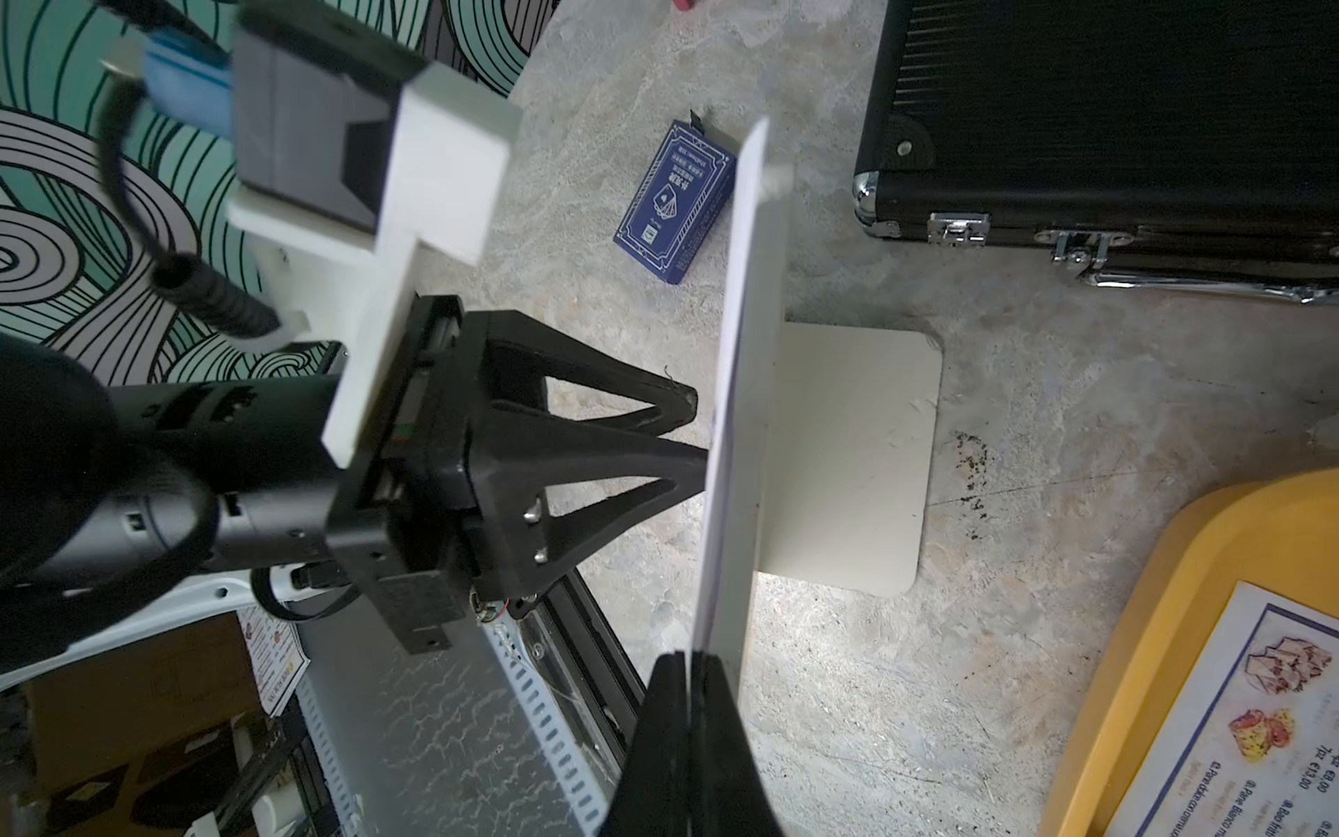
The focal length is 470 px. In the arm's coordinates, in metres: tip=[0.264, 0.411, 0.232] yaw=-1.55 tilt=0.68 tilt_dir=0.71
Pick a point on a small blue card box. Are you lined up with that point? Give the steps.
Small blue card box: pixel (674, 199)
Where the gripper would land, going straight down: (844, 519)
Offset right in the image ≈ -0.111 m
Offset up in the image ≈ 0.203 m
Image right, in the arm's axes = (cos(yaw), sin(yaw)) = (cos(-1.55), sin(-1.55)) = (0.021, -1.000)
Image up, in the arm's axes = (-sin(yaw), cos(yaw)) = (1.000, 0.021)
Move = offset right × image right + offset up × image up = -0.111 × (0.021, -1.000) + 0.203 × (1.000, 0.021) = (0.201, 0.115) m
Goal = tip + move = (0.264, 0.411) + (0.201, 0.115) = (0.465, 0.526) m
Length of the move = √(0.201² + 0.115²) = 0.232 m
Lined up (within 0.02 m)? 0.232 ≥ 0.02, so no
